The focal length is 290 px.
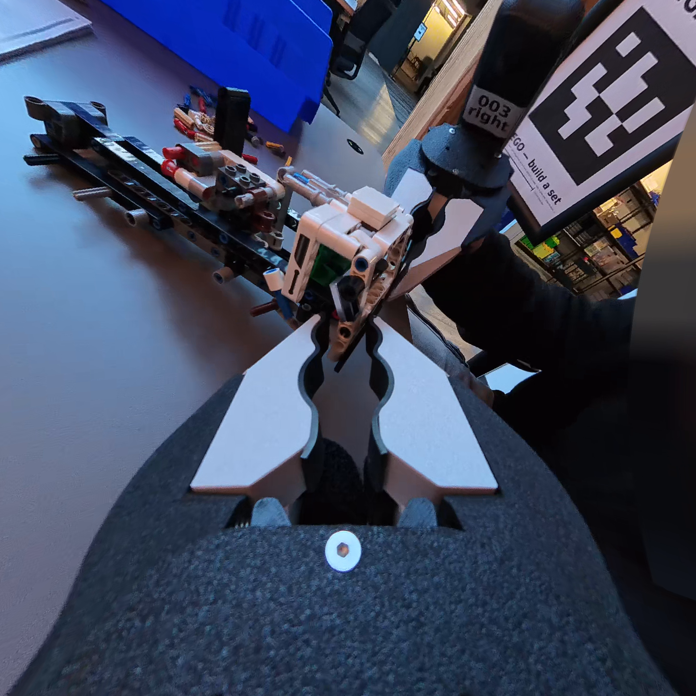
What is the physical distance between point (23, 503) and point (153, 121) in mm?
270

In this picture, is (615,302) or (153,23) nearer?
(153,23)

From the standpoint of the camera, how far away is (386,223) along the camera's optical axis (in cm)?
12.6

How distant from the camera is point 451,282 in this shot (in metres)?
0.33

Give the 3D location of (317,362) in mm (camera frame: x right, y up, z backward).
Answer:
(-11, -5, -106)

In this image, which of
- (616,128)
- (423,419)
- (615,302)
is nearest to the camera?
(423,419)

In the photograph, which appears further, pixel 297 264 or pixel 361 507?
pixel 361 507

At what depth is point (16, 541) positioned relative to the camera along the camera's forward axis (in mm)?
92

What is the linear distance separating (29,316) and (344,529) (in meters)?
0.16

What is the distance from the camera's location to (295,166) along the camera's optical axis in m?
0.33

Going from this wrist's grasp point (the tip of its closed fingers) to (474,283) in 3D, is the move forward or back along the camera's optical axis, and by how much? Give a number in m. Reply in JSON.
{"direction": "forward", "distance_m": 0.176}

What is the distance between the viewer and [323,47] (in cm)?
29.0

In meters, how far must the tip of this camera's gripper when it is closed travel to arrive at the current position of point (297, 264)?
0.04

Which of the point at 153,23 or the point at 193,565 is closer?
the point at 193,565

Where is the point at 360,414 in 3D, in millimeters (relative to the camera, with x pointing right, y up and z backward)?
(8, -45, -200)

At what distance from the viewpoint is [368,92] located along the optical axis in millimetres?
4171

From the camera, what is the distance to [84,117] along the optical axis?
15.7 cm

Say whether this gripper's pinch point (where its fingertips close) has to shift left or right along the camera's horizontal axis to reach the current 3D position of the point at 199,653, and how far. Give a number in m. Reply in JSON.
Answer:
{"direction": "left", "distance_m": 0.020}

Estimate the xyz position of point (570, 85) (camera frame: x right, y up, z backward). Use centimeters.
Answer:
(34.1, 40.2, -44.8)

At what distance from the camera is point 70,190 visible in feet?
0.53

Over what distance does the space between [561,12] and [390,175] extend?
111 millimetres

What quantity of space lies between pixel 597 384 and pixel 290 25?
1.603 ft

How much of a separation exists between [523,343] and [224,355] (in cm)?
36.2

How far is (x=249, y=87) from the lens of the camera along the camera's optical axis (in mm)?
322

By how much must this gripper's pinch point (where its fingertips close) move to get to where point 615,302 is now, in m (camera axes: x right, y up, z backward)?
(0.338, 0.043, -0.216)

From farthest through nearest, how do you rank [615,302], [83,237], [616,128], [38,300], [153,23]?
1. [616,128]
2. [615,302]
3. [153,23]
4. [83,237]
5. [38,300]

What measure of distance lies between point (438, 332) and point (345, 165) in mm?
326
